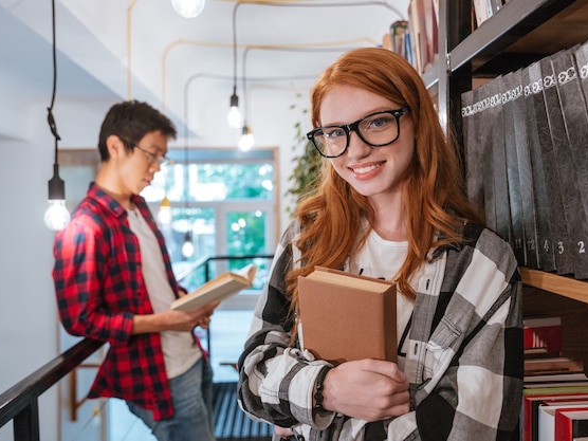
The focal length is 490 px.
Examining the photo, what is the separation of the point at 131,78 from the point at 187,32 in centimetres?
79

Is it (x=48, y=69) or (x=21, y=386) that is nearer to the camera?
(x=21, y=386)

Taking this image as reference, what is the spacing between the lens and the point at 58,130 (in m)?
4.26

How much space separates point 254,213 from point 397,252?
5.30 m

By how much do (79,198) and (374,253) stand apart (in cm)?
409

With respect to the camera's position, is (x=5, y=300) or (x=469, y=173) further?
(x=5, y=300)

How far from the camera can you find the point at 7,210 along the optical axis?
388cm

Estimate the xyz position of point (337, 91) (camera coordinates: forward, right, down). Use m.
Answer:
(0.89, 0.08, -0.23)

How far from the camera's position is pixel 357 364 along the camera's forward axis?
30.1 inches

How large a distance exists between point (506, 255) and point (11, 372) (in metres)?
4.17

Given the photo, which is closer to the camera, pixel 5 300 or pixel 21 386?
pixel 21 386

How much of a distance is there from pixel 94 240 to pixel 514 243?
122 centimetres

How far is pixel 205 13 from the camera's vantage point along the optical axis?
115 inches

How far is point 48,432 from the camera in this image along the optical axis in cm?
400

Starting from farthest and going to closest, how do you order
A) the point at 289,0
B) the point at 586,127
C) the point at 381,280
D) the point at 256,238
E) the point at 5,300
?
the point at 256,238
the point at 5,300
the point at 289,0
the point at 381,280
the point at 586,127

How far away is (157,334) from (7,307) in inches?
114

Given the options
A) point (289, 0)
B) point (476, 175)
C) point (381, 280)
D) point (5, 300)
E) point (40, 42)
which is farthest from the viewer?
point (5, 300)

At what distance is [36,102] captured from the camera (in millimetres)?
3783

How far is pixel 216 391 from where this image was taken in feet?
12.9

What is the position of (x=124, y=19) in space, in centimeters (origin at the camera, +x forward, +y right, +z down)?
(238, -81, -96)

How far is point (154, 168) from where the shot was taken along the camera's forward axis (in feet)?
6.01

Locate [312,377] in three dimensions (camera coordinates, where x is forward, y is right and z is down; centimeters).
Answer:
(80, 3, 25)

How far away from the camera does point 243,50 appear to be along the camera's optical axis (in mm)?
3652
